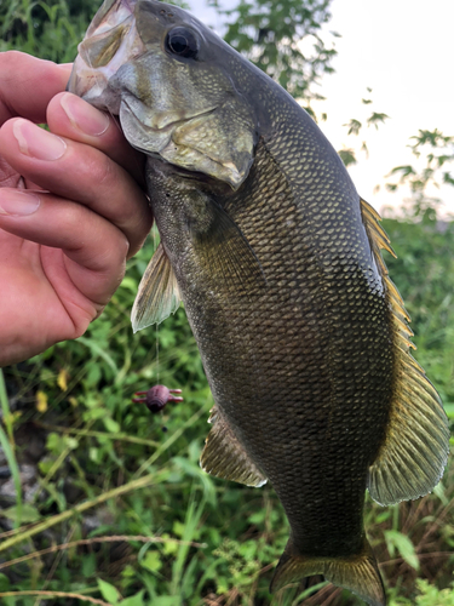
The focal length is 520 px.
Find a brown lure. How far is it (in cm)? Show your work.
Position in the image: (157, 398)
Opposite edges: (132, 400), (182, 398)
Size in the image = √((182 - 132)² + (400 - 398)²) = 50 px
Real size ≈ 2.2 cm
Distance = focal length × real size / size in the image = 520 × 2.2 / 50 = 22.9 cm
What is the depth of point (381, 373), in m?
0.191
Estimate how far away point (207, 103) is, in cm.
17.9
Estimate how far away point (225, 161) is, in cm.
17.7
